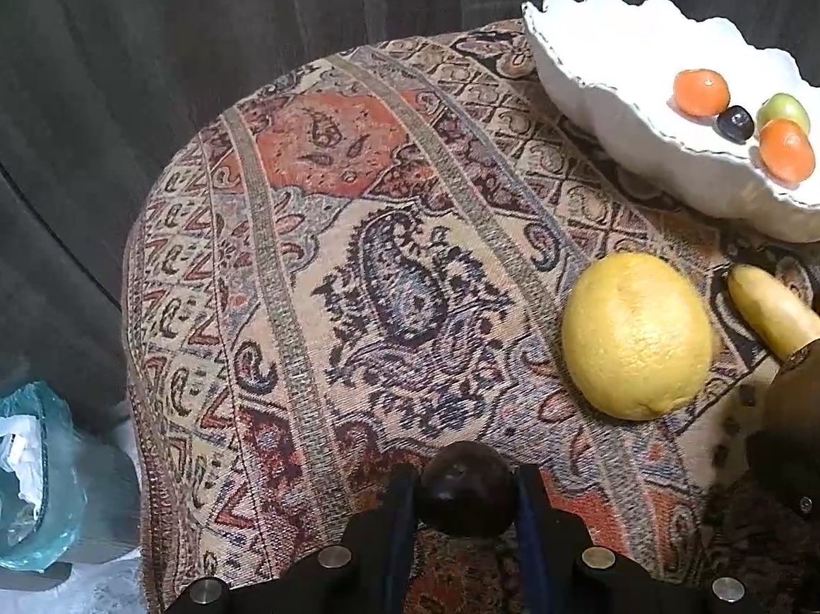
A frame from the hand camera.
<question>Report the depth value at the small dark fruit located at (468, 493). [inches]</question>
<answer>Its depth is about 4.2 inches.</answer>
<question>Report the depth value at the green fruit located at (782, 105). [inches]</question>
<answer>Its depth is about 8.5 inches.</answer>
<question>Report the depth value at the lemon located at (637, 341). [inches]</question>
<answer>Its depth is about 4.9 inches.</answer>
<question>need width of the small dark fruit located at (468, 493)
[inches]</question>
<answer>That'd be about 1.0 inches.</answer>
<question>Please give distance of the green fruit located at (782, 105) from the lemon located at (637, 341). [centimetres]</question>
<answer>That's roughly 28.1 centimetres.</answer>
